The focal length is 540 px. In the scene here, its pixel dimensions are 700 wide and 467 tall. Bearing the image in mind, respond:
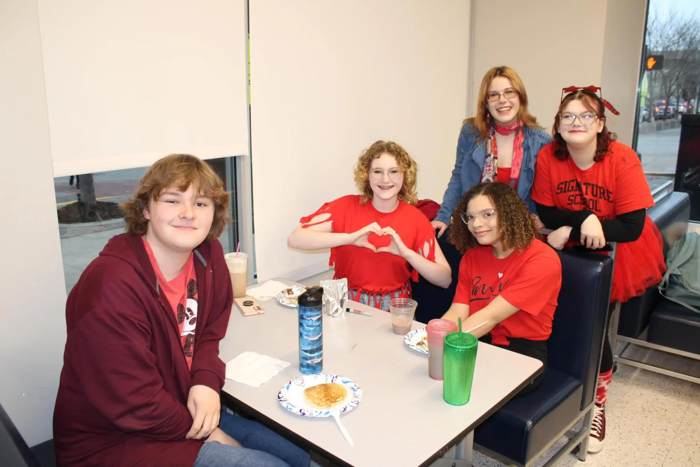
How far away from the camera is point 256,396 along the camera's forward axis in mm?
1479

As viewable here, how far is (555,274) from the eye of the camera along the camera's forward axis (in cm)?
198

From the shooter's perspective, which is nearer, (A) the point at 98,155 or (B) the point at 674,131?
(A) the point at 98,155

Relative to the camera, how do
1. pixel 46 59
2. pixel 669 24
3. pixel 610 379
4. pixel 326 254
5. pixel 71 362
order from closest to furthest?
1. pixel 71 362
2. pixel 46 59
3. pixel 610 379
4. pixel 326 254
5. pixel 669 24

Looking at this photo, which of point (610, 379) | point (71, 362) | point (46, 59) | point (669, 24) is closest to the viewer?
point (71, 362)

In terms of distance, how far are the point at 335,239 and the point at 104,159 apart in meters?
0.95

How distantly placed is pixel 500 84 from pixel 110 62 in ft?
5.27

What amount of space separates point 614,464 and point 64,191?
253 cm

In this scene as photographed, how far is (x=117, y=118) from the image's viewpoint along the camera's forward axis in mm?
2092

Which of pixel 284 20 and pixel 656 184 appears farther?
pixel 656 184

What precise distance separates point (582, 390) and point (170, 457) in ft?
5.11

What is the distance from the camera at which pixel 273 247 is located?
110 inches

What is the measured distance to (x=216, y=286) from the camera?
1.73m

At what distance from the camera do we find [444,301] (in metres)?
2.49

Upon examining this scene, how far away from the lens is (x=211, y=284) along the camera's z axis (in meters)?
1.70

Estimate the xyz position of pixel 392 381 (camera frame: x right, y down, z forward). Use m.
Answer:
(0.12, 0.42, 1.54)

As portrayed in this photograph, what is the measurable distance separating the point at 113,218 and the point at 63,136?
1.41ft

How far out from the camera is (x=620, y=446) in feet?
8.16

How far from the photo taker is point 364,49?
313 centimetres

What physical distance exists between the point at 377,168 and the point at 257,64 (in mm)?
807

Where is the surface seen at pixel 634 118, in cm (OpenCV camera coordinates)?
(216, -87, 412)

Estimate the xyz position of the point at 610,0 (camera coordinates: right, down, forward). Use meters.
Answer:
(1.70, -1.52, 3.54)

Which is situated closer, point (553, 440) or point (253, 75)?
point (553, 440)
